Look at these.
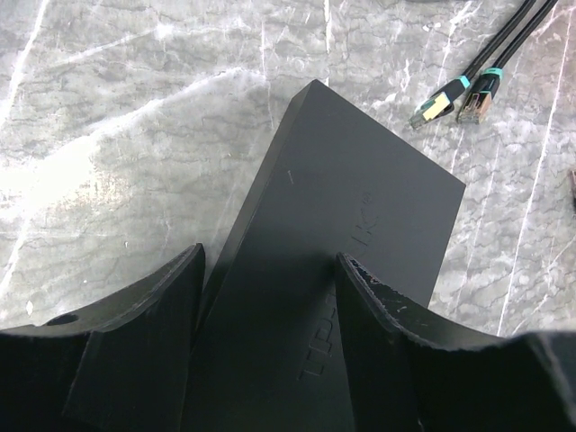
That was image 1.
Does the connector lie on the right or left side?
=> Right.
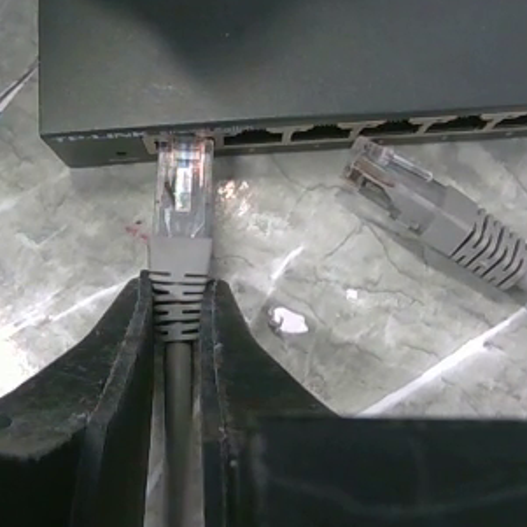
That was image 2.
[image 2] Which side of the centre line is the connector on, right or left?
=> Right.
